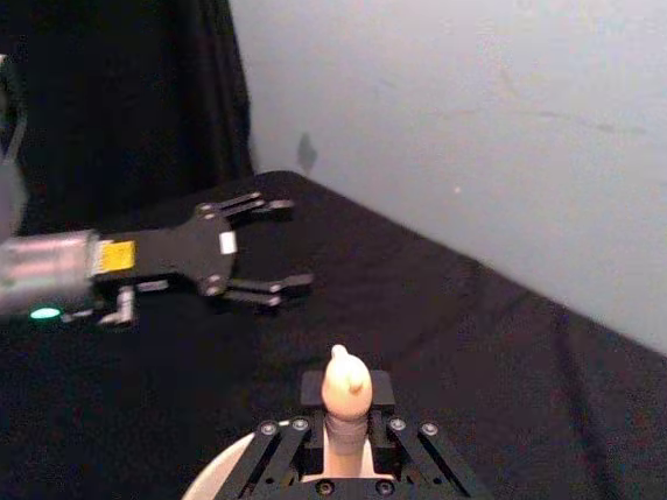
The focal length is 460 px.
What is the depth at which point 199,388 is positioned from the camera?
0.39 m

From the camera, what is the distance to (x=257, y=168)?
981 millimetres

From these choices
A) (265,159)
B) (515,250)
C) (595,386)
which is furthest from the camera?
(265,159)

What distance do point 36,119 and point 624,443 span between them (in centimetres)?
89.1

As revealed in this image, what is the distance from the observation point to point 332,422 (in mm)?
146

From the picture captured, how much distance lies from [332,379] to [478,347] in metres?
0.30

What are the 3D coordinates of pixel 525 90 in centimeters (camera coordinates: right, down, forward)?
(17.3, -14.4, 41.2)

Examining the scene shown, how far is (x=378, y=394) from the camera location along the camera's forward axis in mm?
146

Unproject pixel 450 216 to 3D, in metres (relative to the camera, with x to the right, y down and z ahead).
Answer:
(0.139, -0.040, 0.548)

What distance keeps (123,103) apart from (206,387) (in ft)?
2.08

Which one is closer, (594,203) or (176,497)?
(176,497)

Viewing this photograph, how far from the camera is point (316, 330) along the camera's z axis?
0.45 meters

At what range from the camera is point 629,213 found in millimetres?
377

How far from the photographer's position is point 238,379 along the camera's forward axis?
1.306ft

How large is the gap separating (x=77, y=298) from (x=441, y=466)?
0.27m

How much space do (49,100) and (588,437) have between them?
2.849 feet

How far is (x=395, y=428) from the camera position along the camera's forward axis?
13.5cm

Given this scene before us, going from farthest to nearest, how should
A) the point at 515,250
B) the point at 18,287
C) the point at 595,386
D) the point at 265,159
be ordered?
the point at 265,159 > the point at 515,250 > the point at 595,386 > the point at 18,287

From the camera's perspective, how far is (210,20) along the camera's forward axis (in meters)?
0.81

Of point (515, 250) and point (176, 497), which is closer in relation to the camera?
point (176, 497)

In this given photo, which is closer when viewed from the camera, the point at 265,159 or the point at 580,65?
the point at 580,65

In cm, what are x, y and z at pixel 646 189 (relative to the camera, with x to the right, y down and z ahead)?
(24.4, -4.7, 35.9)

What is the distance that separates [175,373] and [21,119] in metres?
0.25
